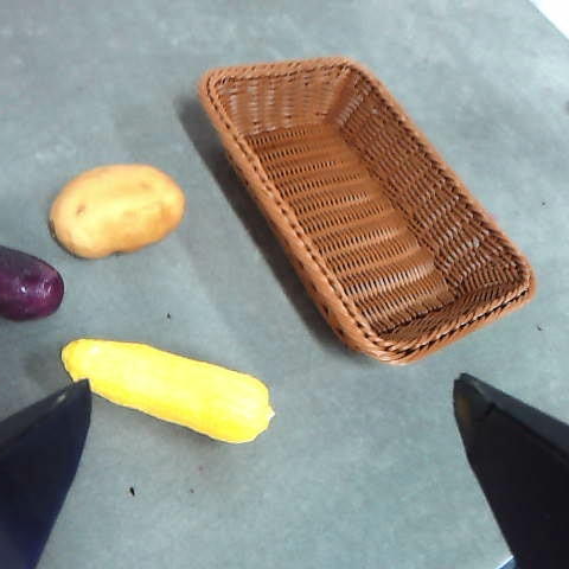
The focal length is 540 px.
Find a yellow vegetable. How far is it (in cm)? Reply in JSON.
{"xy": [172, 389], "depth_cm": 32.2}
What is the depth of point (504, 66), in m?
0.76
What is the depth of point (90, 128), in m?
0.46
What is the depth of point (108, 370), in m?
0.32
